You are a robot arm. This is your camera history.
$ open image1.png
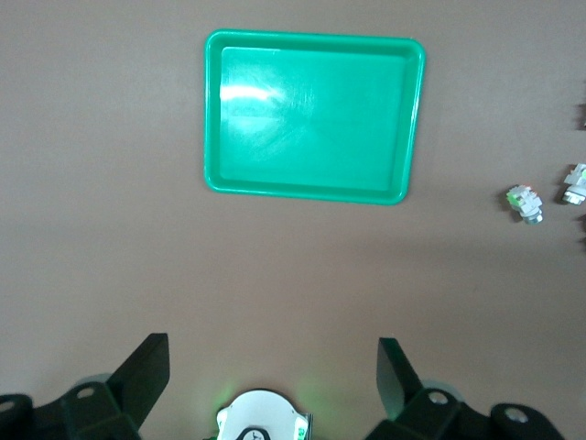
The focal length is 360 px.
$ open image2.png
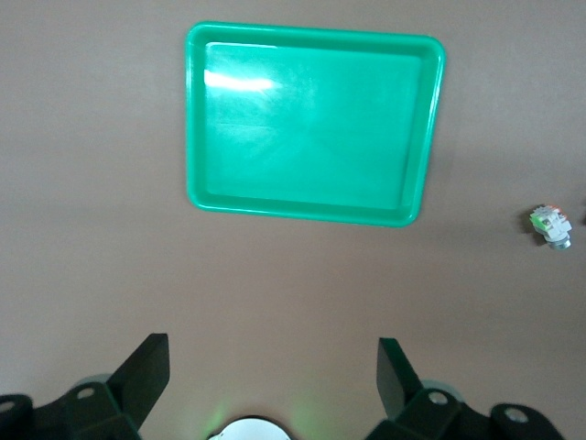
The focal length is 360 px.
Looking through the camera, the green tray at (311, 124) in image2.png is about 50 centimeters away.
